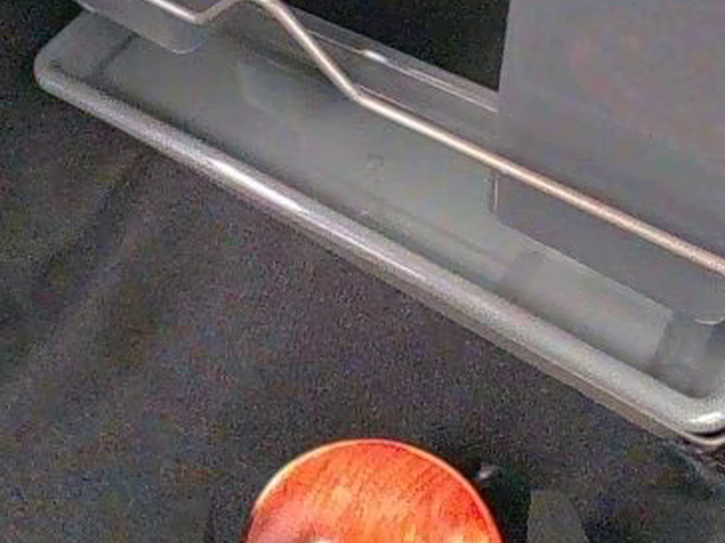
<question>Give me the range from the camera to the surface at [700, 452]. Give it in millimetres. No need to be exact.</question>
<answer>197</answer>
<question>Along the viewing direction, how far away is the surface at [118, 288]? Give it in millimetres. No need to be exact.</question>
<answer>229</answer>
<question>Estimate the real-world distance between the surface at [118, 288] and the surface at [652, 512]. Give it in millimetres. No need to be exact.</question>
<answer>155</answer>
